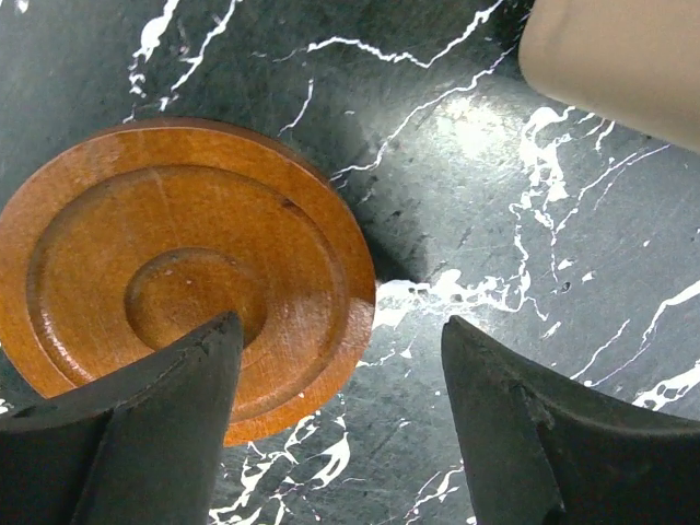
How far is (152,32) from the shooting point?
0.11 meters

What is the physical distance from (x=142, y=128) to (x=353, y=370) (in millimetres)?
105

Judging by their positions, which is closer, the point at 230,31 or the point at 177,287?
the point at 230,31

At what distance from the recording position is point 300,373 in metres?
0.16

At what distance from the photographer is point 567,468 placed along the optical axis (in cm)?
6.5

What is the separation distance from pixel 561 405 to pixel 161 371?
0.07 meters

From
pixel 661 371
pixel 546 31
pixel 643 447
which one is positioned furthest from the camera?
pixel 661 371

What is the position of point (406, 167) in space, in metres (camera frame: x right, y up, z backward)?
(0.017, 0.028, -0.140)

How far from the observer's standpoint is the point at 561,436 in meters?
0.07

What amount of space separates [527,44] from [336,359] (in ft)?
0.34

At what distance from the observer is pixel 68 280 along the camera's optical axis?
131 millimetres

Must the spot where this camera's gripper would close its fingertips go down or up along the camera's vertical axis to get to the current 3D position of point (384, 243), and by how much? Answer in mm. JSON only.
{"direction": "up", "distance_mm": 25}

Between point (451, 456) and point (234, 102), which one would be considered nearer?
point (234, 102)

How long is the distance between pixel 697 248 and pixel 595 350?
52 millimetres

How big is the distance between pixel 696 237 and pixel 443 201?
99 mm

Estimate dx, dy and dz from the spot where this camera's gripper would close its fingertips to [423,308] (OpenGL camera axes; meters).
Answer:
(0.029, 0.003, -0.015)

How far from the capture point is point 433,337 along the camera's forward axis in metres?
0.17

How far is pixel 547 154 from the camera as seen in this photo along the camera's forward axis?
14.5 cm

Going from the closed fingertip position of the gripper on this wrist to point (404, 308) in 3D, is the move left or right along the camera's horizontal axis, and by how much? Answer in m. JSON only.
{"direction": "right", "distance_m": 0.022}

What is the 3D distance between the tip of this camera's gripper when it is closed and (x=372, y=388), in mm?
41

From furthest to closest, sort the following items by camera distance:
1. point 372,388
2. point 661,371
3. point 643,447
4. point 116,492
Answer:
1. point 661,371
2. point 372,388
3. point 116,492
4. point 643,447

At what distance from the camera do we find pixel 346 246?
5.47 inches

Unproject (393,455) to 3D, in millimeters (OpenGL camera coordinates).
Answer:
(18, -80, -195)

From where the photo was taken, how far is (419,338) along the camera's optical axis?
0.17 meters

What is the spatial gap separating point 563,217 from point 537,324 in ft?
0.14

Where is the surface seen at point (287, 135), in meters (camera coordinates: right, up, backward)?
(-0.017, 0.035, -0.130)

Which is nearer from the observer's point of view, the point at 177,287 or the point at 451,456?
the point at 177,287
